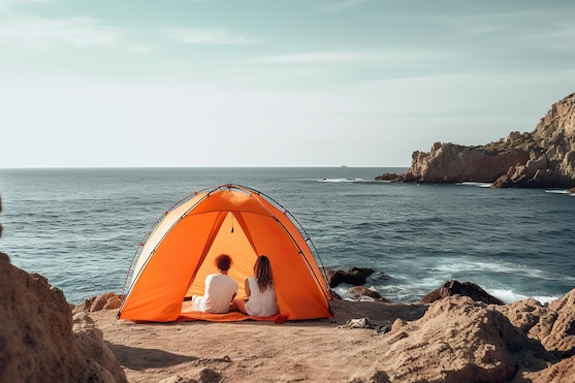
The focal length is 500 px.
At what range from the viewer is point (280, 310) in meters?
11.0

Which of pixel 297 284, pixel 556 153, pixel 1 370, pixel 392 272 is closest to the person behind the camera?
pixel 1 370

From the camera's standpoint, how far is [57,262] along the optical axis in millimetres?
24745

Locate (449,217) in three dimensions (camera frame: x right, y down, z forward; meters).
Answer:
(15.26, 2.45, 47.60)

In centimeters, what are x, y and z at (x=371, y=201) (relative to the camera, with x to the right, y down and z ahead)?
(1110, 139, 6696)

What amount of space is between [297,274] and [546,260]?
2022 centimetres

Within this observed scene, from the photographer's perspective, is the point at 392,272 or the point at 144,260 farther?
the point at 392,272

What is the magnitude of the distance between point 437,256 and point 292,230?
56.7ft

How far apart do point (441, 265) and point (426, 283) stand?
441cm

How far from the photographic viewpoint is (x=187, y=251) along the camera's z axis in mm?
11429

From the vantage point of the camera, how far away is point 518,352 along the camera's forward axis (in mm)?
6878

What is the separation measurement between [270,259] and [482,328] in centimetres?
550

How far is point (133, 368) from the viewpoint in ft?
24.7

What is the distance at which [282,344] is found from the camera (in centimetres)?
876

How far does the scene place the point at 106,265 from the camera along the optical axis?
23967mm

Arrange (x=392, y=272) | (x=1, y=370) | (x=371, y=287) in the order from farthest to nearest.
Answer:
(x=392, y=272)
(x=371, y=287)
(x=1, y=370)

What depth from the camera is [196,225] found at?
459 inches

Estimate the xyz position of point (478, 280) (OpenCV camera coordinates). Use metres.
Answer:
(8.16, 3.81, 21.60)

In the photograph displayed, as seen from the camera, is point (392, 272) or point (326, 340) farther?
point (392, 272)

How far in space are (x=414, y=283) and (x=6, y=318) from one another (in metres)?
19.3

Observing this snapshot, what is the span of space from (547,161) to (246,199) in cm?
8130

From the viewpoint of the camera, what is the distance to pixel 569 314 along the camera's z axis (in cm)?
792

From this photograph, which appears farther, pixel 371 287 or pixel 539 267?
pixel 539 267
